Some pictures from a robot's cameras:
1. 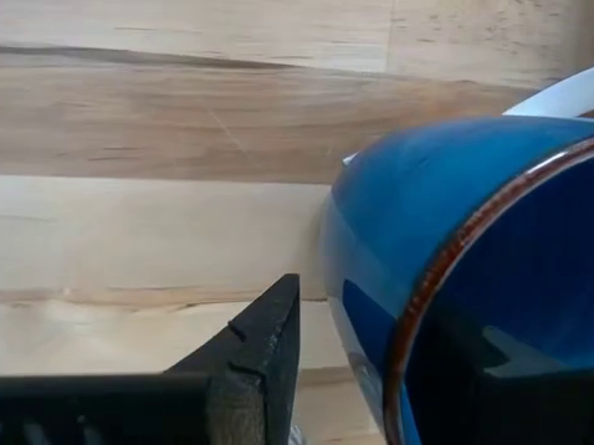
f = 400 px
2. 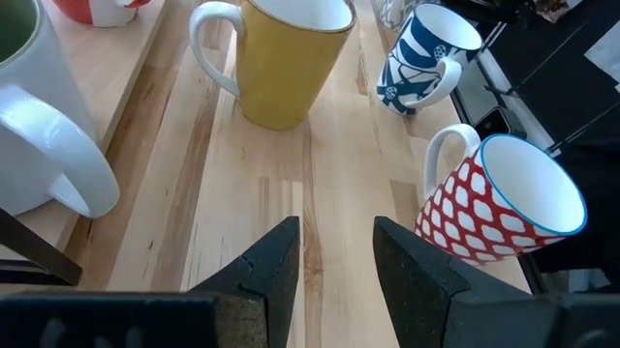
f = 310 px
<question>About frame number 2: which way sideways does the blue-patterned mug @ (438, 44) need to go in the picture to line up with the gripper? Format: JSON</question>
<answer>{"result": "left"}</answer>
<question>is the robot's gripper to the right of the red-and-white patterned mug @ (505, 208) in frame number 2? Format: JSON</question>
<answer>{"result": false}</answer>
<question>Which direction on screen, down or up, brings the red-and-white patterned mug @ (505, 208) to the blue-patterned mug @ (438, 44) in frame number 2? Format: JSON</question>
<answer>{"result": "up"}</answer>
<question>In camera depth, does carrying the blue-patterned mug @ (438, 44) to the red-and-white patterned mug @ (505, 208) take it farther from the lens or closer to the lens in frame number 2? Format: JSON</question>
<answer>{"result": "closer"}</answer>
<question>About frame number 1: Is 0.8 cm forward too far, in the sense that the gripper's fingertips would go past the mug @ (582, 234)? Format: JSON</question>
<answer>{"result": false}</answer>
